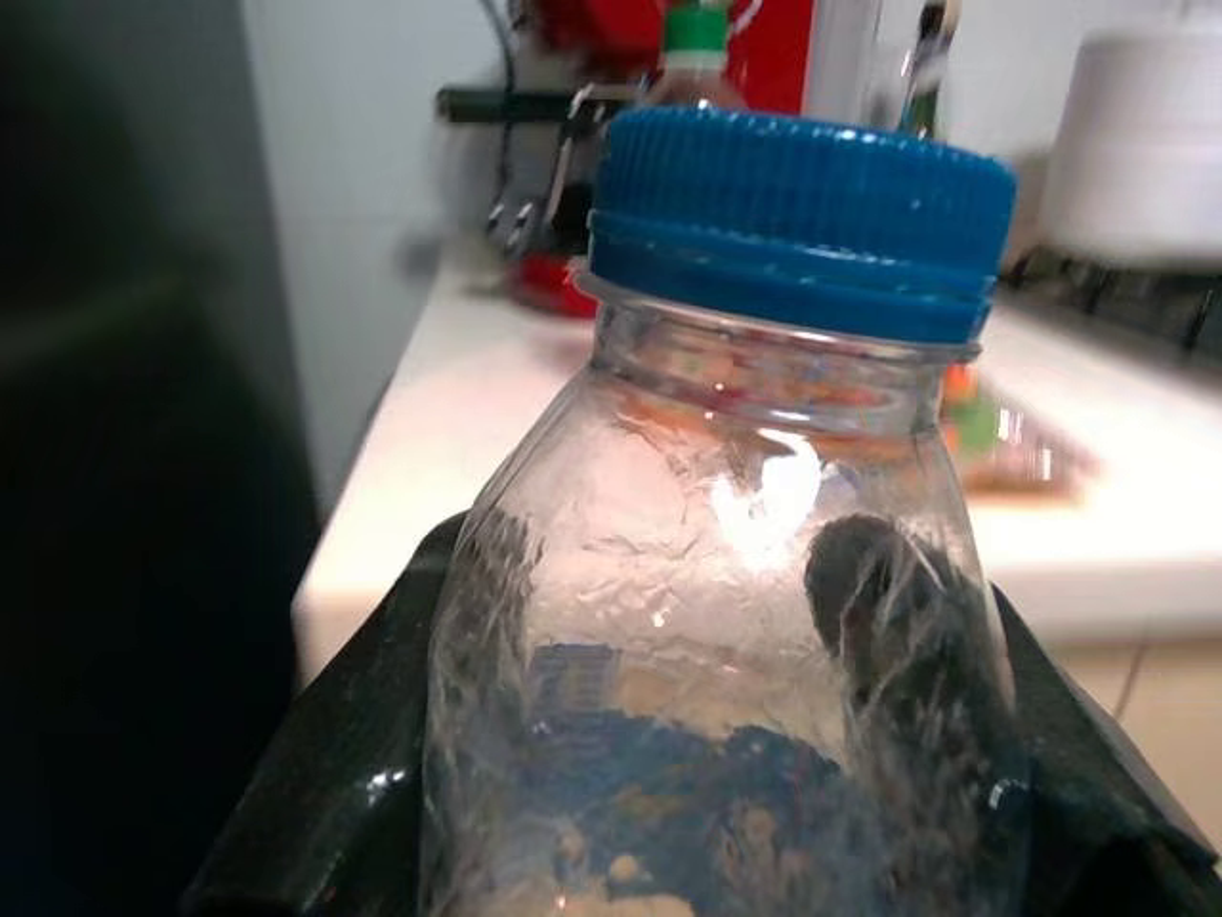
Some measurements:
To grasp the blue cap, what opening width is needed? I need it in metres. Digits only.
0.015
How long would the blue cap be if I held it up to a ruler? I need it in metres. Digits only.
0.034
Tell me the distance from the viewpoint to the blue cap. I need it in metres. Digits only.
0.059
